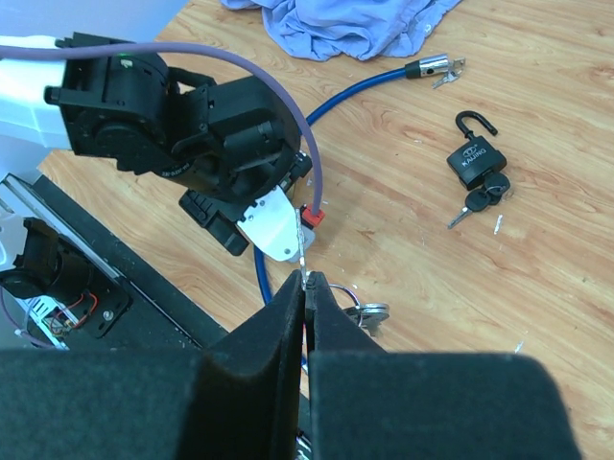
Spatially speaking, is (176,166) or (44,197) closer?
(176,166)

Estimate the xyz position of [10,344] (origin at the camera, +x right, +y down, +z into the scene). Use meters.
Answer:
(-0.442, 0.171, 0.628)

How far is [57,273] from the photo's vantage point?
55.1 centimetres

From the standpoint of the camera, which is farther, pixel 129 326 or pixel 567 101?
pixel 129 326

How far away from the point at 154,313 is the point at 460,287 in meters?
0.404

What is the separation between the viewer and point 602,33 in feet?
1.768

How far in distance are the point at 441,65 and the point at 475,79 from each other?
0.169 ft

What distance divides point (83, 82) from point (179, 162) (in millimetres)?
85

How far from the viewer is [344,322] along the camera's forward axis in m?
0.096

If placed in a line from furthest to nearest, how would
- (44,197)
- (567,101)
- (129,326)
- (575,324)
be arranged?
1. (44,197)
2. (129,326)
3. (567,101)
4. (575,324)

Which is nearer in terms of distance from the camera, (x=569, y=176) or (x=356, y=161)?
(x=569, y=176)

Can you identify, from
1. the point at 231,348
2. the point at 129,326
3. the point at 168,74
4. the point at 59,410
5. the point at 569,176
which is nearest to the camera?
the point at 59,410

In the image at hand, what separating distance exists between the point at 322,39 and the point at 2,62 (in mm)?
490

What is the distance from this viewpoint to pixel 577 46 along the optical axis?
0.542m

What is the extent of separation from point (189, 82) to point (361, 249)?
0.283m

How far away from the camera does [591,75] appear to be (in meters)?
0.520

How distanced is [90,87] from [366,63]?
0.459 metres

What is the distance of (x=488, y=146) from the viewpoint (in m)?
0.493

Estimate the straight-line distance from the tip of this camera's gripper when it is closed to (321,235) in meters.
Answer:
0.397

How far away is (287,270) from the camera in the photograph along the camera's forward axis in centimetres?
54.0

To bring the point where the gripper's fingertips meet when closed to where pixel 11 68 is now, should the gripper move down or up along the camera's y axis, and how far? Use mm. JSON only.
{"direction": "up", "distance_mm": 123}

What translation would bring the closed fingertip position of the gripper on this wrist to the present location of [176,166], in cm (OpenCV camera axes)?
(-10.9, -7.1, 19.5)

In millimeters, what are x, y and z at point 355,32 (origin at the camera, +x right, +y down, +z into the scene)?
(74, -300, 616)

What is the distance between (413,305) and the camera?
476 millimetres

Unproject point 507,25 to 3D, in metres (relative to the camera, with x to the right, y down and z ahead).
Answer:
(0.295, -0.302, 0.588)

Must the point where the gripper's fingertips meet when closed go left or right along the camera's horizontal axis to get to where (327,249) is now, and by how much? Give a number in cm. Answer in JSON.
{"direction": "right", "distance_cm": 2.6}

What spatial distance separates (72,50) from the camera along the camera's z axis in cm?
28.1
